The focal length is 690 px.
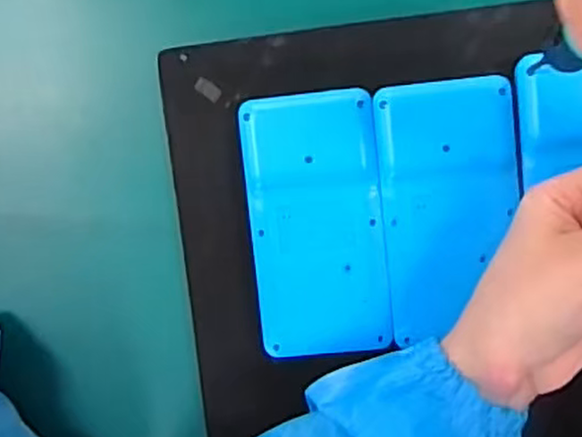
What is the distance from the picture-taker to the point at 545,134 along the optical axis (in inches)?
13.32

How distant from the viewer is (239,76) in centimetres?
37.4

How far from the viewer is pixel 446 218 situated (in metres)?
0.350

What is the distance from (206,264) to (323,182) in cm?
8.4

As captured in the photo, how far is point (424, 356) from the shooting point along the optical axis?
1.029ft

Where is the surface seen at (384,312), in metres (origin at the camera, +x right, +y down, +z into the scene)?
(0.050, 0.050, 0.361)

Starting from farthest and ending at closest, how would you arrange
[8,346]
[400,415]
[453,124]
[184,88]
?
[8,346]
[184,88]
[453,124]
[400,415]

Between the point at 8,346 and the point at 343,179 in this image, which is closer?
the point at 343,179

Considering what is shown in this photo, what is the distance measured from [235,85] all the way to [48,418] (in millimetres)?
230

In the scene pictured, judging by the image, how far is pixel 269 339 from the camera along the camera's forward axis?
0.368 meters

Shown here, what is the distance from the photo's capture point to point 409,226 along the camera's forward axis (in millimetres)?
354

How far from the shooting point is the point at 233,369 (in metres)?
0.397

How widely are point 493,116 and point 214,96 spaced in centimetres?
14.8

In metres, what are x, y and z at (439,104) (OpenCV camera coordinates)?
(0.075, -0.058, 0.343)

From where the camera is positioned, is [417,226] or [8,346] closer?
[417,226]

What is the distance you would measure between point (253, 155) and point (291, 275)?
0.067 metres

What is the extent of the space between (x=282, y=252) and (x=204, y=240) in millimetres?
50

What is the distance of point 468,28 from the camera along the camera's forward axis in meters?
0.352

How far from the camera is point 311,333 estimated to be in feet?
1.201

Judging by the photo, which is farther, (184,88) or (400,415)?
(184,88)

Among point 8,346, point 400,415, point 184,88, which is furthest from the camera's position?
point 8,346

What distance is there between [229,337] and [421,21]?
203mm

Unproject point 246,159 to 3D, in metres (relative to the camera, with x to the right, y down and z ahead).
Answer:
(-0.023, -0.031, 0.363)
